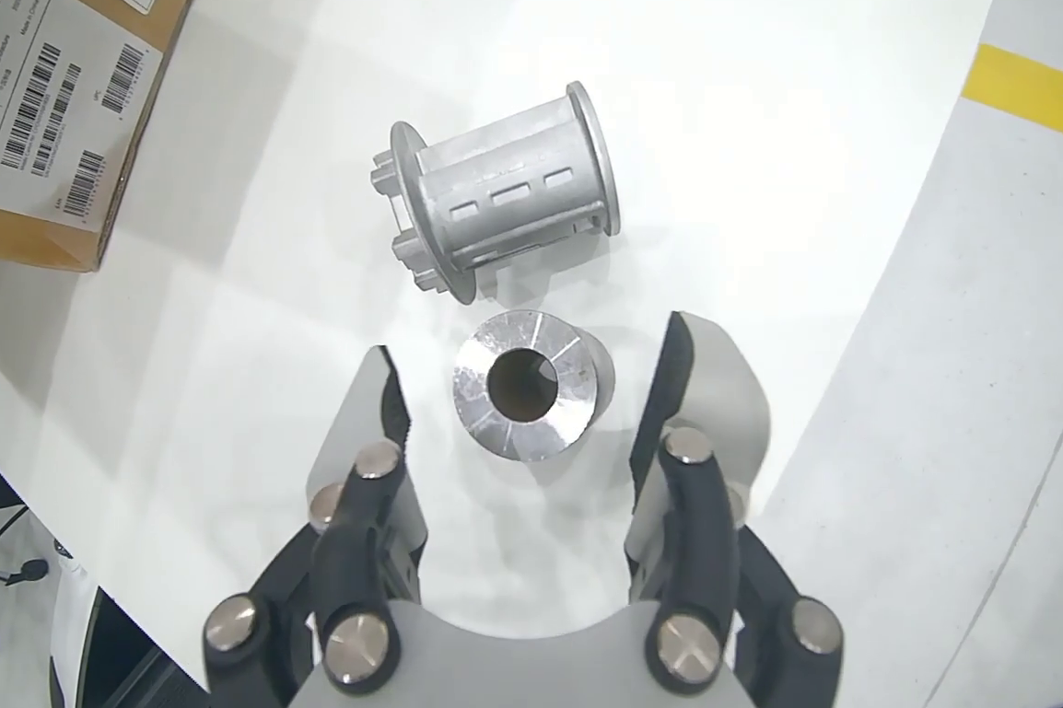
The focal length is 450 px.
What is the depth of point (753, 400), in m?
0.094
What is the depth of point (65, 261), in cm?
22.2
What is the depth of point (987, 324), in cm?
59.9
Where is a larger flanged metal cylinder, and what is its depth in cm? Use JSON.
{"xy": [498, 197], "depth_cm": 12.6}
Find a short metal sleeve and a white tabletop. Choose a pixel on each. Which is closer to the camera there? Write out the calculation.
Short metal sleeve: pixel (478, 414), depth: about 12.1 cm
White tabletop: pixel (704, 23), depth: about 15.7 cm
Compare the depths: 12.1 < 15.7
Closer to the camera: short metal sleeve
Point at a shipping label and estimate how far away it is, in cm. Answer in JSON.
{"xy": [59, 114], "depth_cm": 19.3}
